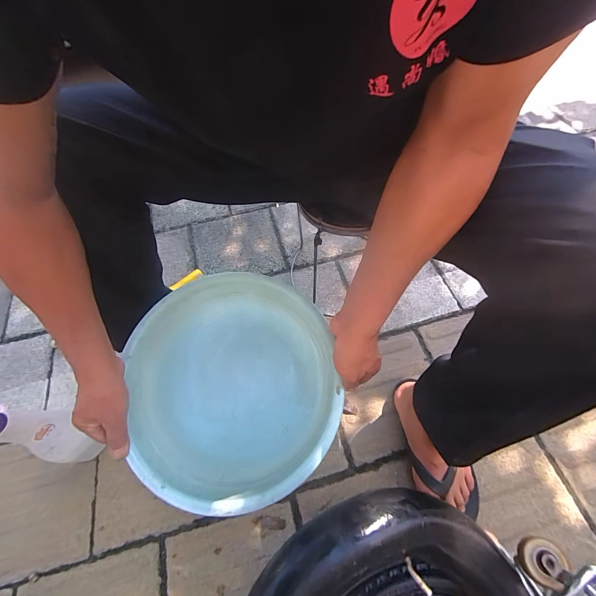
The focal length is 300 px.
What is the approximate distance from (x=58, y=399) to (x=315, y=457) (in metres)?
0.60

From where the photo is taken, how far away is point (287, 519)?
1.811ft

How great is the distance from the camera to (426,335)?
0.72 m

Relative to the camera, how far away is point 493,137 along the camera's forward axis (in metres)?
0.25

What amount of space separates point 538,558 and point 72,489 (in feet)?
2.45

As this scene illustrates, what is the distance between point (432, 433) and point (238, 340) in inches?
15.15

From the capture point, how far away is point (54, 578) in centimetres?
51.7

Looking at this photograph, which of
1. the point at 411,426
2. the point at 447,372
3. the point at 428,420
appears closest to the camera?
the point at 447,372

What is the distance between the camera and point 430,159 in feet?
0.92

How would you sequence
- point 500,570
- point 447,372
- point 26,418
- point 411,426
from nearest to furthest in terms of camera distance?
point 500,570 → point 447,372 → point 411,426 → point 26,418

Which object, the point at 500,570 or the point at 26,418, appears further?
the point at 26,418

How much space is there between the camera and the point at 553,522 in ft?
1.74

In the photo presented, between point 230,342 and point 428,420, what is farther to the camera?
point 230,342

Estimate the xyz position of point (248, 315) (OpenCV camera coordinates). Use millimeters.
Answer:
(-101, 37, 614)

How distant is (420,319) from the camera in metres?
0.74

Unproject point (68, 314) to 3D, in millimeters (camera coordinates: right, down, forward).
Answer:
(-287, 21, 375)

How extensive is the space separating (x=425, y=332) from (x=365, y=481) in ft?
1.17

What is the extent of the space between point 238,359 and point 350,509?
0.36 metres

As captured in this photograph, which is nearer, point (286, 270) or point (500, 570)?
point (500, 570)

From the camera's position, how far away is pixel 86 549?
21.08 inches

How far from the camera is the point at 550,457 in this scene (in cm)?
58.6

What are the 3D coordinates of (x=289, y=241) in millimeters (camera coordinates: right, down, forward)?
(-24, -164, 868)

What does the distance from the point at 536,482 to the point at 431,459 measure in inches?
8.88
